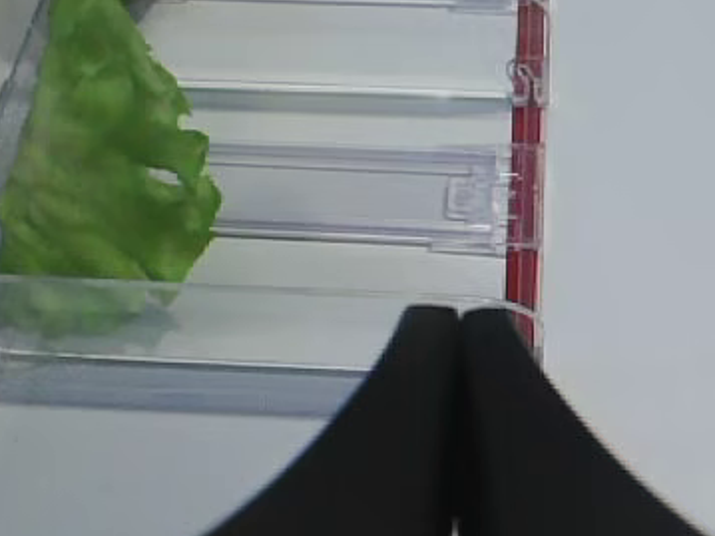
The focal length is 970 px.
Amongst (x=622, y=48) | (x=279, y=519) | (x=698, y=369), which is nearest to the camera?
(x=279, y=519)

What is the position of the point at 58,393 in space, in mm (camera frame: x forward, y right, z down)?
(352, -100, 41)

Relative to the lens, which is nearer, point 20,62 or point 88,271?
point 88,271

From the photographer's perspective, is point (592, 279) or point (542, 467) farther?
point (592, 279)

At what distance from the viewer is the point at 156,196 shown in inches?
13.18

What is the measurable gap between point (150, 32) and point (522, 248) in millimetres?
188

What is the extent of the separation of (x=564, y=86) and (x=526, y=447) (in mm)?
319

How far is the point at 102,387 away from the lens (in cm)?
35.2

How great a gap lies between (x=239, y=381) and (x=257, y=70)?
134mm

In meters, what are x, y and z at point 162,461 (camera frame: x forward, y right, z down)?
(0.337, -0.062, 0.062)

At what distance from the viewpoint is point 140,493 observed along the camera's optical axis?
0.33m

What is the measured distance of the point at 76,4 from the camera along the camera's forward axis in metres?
0.34

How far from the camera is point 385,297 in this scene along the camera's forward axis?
0.35m

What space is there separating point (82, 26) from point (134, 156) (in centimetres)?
5.0

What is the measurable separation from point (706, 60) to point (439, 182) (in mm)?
125

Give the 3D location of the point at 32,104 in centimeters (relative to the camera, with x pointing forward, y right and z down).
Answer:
(36.2, -11.6, -5.9)

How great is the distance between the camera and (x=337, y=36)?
409 millimetres

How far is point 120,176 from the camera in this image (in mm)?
338

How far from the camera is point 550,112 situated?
0.38m

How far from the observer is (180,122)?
1.143ft

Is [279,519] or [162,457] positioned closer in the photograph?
[279,519]

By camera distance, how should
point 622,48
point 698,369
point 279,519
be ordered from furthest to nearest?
point 622,48
point 698,369
point 279,519

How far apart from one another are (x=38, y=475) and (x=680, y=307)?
0.22 meters
